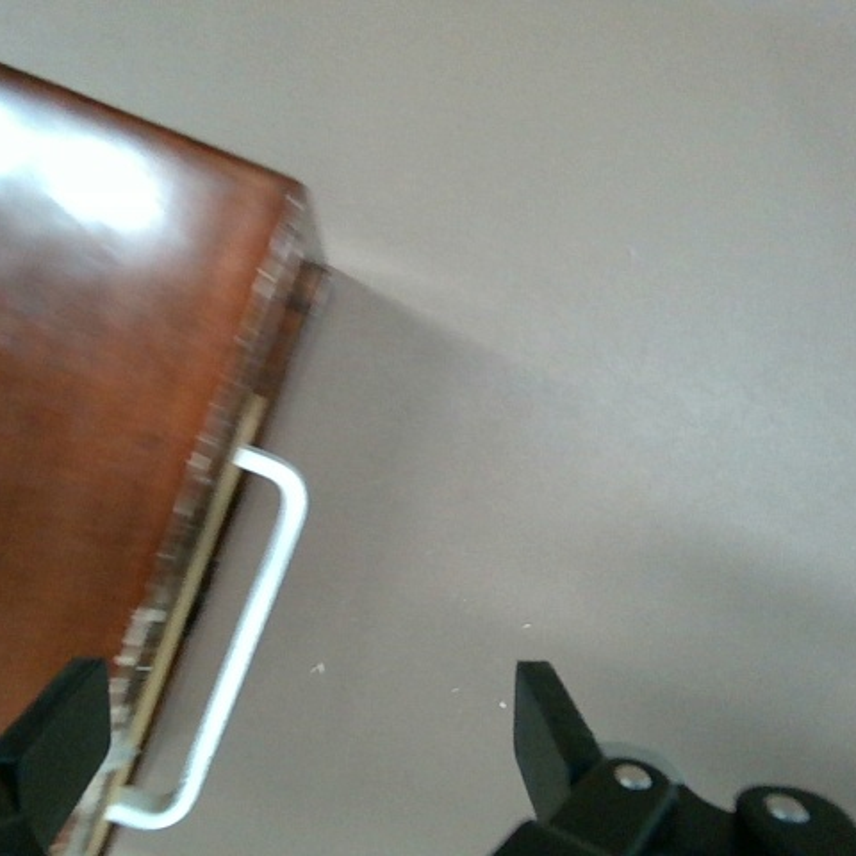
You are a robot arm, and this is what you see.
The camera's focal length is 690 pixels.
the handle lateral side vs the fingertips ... left
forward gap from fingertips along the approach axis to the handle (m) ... 0.110
